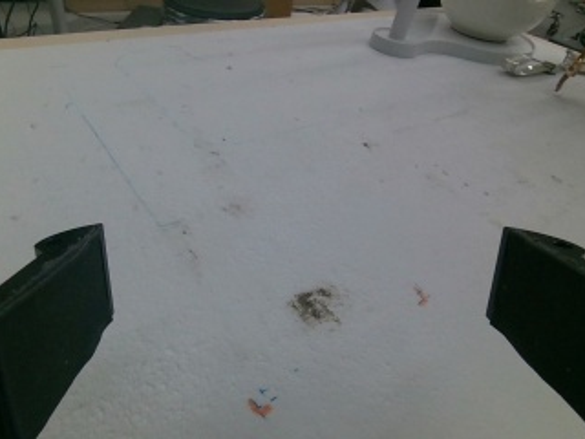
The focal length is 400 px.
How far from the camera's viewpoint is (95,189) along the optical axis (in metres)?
0.214

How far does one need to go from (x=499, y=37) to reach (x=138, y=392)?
1.886 feet

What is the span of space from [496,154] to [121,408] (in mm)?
317

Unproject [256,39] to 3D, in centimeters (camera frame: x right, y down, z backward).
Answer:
(-4.0, -19.8, -43.3)

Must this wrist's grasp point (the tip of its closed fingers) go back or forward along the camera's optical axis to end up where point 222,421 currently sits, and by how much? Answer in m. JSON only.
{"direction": "forward", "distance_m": 0.026}

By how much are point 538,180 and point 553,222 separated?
0.050 meters

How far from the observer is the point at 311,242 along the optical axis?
0.707ft

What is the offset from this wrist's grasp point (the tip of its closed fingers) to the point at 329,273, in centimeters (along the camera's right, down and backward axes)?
(1.8, 2.0, -8.8)

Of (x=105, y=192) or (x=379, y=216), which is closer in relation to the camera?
(x=105, y=192)

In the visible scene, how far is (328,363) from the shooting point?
165 millimetres

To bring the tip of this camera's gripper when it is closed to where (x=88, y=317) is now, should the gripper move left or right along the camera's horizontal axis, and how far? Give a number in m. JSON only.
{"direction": "left", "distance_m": 0.041}

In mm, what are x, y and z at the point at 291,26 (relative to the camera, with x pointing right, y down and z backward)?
(-2, -238, -489)

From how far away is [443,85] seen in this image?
0.424 metres

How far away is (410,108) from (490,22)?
235 millimetres

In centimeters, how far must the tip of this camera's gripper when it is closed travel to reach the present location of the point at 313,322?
7.5

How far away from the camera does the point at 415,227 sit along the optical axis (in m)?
0.242

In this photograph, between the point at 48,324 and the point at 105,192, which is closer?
the point at 48,324

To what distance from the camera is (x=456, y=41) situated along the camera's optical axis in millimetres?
504

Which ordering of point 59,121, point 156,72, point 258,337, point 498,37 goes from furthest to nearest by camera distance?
point 498,37
point 156,72
point 59,121
point 258,337

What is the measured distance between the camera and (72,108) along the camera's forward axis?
270 millimetres

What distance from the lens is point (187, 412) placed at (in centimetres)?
14.0

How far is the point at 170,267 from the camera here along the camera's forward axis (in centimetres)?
18.5

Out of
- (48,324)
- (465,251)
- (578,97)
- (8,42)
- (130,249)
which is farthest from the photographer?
(578,97)

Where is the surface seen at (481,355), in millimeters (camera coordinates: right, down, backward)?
(84, 61, -183)

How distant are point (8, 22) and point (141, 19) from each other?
86.8 cm

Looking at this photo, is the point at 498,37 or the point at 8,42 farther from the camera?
the point at 498,37

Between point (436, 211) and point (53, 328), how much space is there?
0.233 metres
